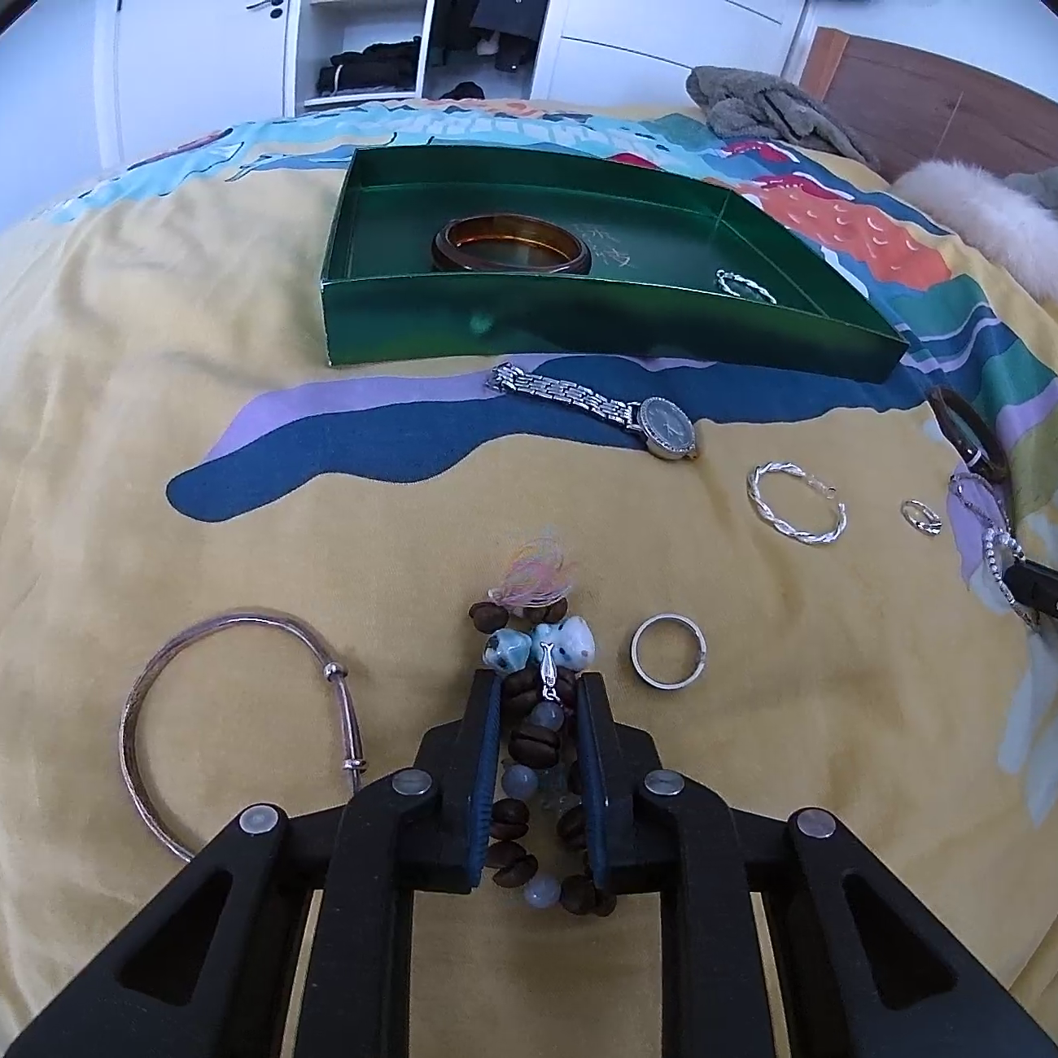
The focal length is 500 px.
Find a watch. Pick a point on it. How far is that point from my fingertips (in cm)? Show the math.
Where the fingertips would meet: at (536, 685), depth ≈ 13.1 cm
Watch: at (668, 431), depth ≈ 16.5 cm
Ahead = object depth − fingertip depth = 16.5 − 13.1 = 3.4 cm
Right of the fingertips ≈ 4.5 cm
Down from the fingertips ≈ -7.7 cm
Total distance = √(ahead² + right² + down²) = √(3.4² + 4.5² + (-7.7)²) = 9.5 cm
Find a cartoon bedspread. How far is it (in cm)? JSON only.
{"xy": [120, 442], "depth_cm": 13.1}
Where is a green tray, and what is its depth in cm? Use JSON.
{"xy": [658, 233], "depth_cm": 28.1}
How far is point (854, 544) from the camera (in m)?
0.156
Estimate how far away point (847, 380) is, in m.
0.222
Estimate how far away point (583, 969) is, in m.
0.081
